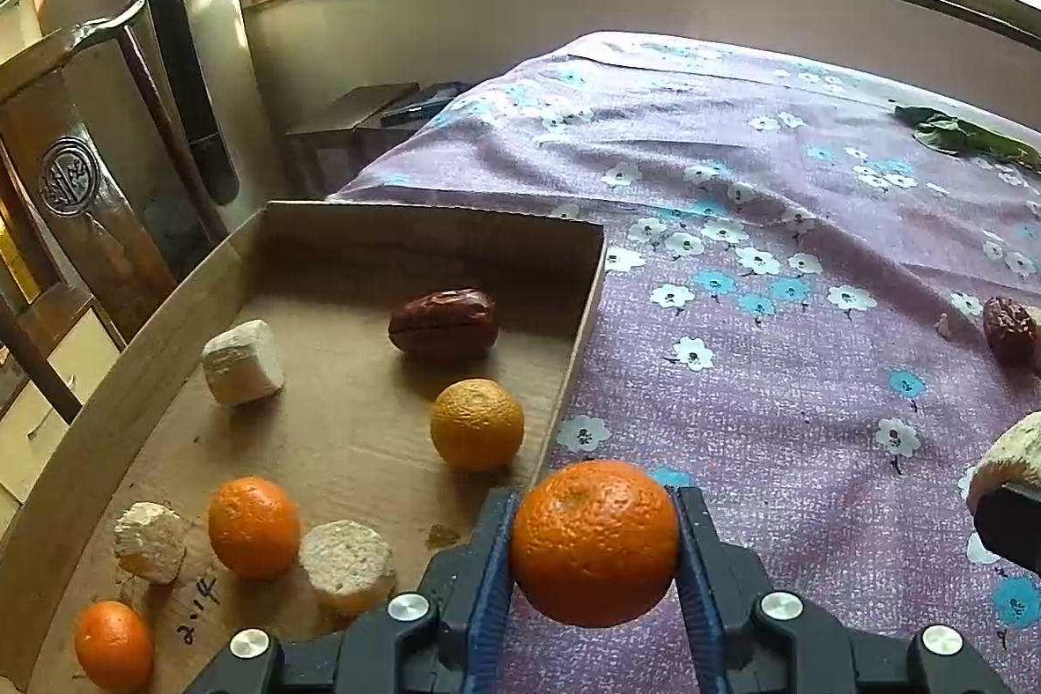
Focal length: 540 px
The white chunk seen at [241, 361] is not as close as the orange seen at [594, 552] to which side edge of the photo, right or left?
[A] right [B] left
A
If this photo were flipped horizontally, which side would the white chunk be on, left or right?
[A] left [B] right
B
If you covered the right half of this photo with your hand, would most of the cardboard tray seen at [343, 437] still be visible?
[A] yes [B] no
A
